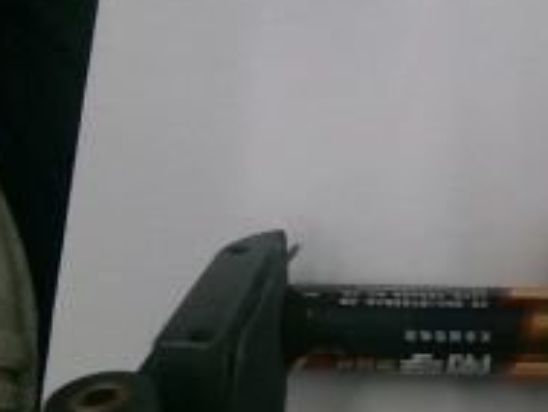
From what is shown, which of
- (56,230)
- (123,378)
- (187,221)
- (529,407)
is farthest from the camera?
(56,230)

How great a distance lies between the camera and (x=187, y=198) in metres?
0.120

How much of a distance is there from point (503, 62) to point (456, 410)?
65 millimetres

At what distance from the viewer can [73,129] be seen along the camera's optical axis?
217mm

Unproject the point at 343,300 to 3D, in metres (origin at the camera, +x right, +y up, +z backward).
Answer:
(0.010, -0.014, -0.090)

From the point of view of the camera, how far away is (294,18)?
0.127 metres

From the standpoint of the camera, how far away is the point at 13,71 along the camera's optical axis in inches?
8.82

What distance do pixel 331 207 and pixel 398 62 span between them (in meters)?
0.031

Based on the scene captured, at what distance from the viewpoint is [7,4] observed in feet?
0.774

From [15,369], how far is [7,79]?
10.4 cm

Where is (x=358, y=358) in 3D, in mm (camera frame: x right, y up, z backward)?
(12, -22, -91)

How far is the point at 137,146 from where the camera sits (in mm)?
125

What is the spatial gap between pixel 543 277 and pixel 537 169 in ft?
0.065

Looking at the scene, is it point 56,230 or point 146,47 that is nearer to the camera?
point 146,47

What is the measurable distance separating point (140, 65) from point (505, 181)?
7.4cm

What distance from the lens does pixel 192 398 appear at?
0.219 feet

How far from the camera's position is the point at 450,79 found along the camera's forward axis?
0.385 ft

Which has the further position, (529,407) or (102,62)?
(102,62)

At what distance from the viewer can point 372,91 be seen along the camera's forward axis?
0.120 metres

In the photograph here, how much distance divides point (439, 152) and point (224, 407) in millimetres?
67

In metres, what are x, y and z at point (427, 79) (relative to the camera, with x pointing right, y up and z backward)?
(0.029, 0.024, -0.118)

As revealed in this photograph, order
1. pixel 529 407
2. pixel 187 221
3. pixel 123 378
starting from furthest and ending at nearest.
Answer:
1. pixel 187 221
2. pixel 529 407
3. pixel 123 378

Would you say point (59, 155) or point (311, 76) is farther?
point (59, 155)
